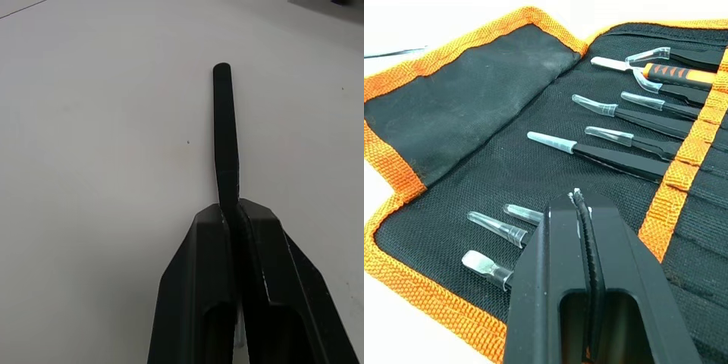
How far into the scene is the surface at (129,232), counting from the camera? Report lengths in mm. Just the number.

104

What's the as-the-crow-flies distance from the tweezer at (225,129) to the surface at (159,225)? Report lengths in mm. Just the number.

46

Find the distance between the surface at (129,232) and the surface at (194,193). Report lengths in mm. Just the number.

26

